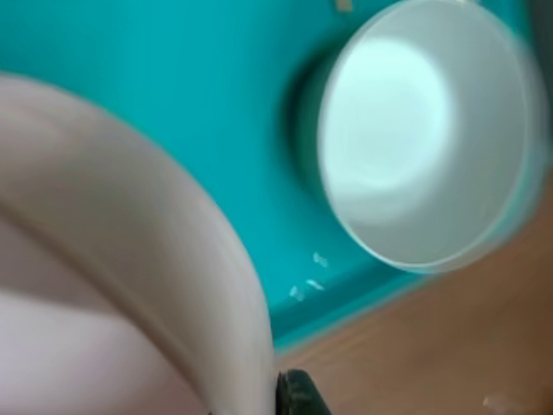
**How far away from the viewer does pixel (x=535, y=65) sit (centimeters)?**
32.3 cm

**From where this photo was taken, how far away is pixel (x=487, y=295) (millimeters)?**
335 mm

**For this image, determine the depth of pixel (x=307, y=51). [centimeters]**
26.2 cm

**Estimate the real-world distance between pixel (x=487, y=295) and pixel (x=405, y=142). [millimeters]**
116 mm

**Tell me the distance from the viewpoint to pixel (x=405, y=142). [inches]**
11.4 in

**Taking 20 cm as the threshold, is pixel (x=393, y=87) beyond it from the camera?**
yes

